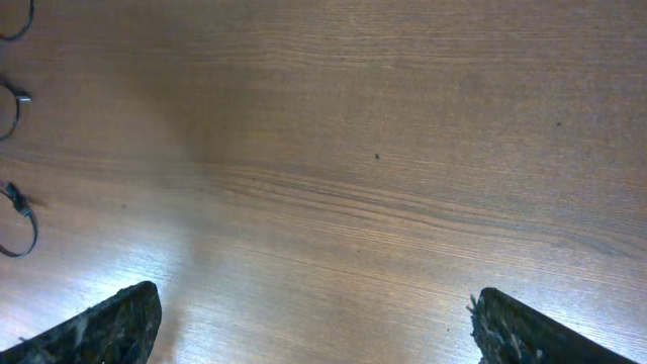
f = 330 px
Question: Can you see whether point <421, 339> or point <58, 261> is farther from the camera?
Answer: point <58, 261>

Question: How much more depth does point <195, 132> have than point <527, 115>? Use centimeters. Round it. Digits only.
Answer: 11

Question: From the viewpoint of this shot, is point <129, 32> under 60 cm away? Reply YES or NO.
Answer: YES

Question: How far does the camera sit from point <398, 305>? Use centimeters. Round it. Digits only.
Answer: 37

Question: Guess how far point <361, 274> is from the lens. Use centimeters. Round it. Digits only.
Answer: 38

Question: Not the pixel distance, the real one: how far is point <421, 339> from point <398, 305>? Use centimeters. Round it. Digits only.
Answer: 4

